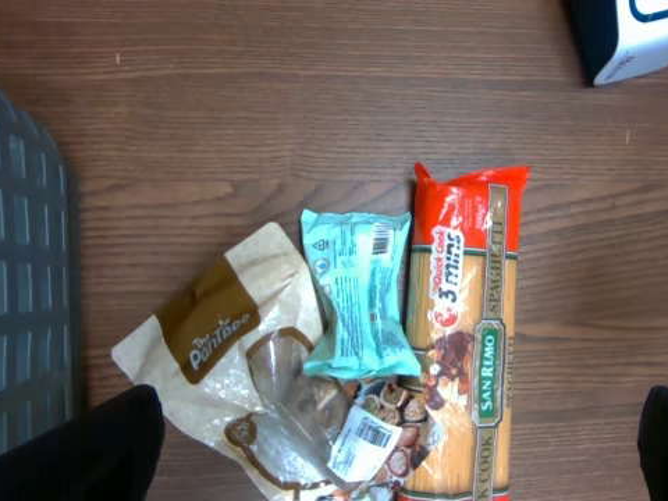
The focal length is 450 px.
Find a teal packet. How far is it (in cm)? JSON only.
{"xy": [354, 242], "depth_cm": 33.7}
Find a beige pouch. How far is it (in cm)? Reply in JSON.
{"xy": [217, 350], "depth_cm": 30.9}
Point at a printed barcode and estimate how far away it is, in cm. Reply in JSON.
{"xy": [372, 433], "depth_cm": 30.9}
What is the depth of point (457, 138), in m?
0.38
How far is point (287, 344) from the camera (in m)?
0.32
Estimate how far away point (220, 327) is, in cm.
31.2
